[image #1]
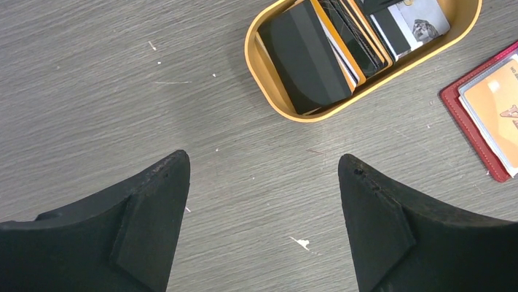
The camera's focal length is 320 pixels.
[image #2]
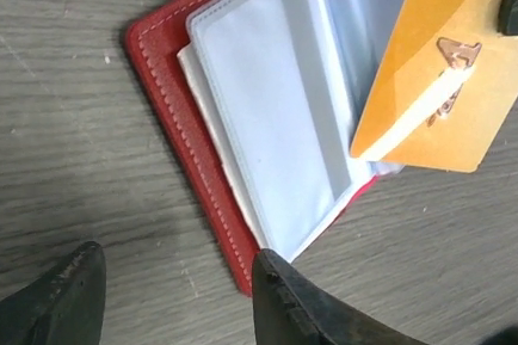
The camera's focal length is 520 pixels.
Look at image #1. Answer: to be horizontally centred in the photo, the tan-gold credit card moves left.
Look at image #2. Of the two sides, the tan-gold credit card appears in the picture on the right.
